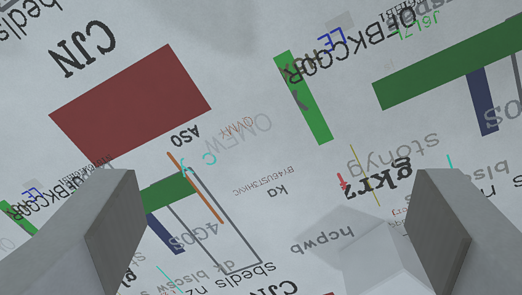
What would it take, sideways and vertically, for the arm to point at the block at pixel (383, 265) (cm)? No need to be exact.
To center the block at pixel (383, 265) on the tool axis, the gripper moves 5 cm right and 7 cm down.
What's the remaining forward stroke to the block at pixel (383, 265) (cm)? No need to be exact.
The fingertips would draw even with the block at pixel (383, 265) after a forward move of 4 cm.
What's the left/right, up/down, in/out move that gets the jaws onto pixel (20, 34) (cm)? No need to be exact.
For the jaws to reach pixel (20, 34), they need to travel 11 cm left, 3 cm up and 7 cm forward.
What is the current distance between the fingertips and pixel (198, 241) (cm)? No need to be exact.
Measured at the fingertips, my distance to pixel (198, 241) is 12 cm.
